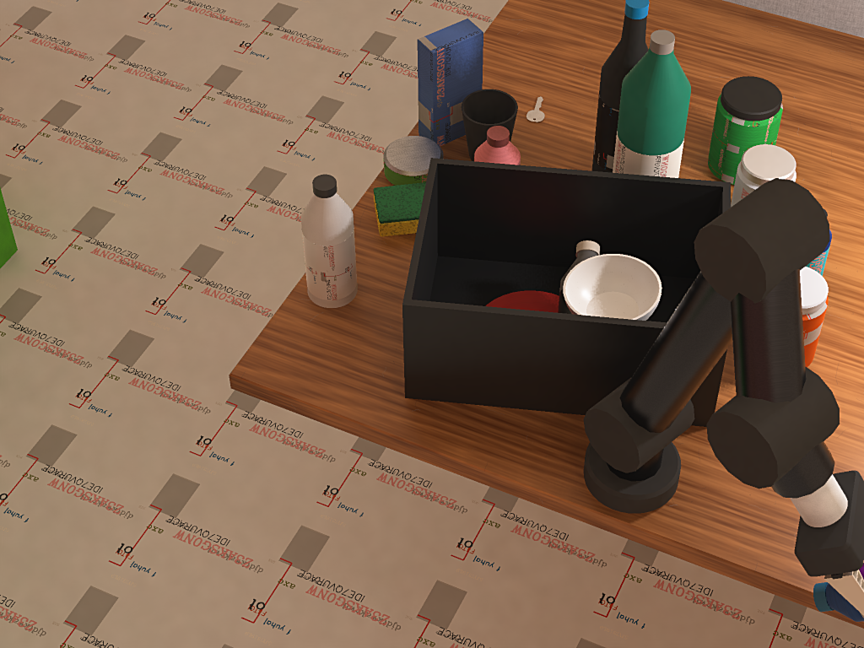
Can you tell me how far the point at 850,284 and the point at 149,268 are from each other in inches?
60.33

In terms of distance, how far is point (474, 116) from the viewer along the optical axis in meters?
2.26

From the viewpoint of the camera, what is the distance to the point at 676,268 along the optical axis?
2.10m

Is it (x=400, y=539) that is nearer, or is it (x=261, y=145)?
(x=400, y=539)

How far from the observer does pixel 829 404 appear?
149.1cm

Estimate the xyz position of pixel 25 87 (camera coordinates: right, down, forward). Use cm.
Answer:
(-90.9, -53.0, 353.3)

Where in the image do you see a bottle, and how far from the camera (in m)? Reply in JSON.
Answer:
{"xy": [653, 112], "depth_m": 1.991}

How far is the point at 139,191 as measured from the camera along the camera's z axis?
330.0cm

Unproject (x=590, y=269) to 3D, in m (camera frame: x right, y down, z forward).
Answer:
(0.196, -0.067, 1.953)

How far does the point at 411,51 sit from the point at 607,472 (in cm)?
195.2

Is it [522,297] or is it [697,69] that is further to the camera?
[697,69]

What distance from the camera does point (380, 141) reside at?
3.40 meters

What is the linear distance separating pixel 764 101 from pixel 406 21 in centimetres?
167.4

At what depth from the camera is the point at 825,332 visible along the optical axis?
2041 millimetres

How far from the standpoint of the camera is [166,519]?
2733 mm

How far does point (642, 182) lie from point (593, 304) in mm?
173

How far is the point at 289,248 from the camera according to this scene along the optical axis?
3182 mm

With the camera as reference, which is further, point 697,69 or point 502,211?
point 697,69

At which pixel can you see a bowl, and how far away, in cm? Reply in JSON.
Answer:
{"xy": [612, 288], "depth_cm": 195.9}
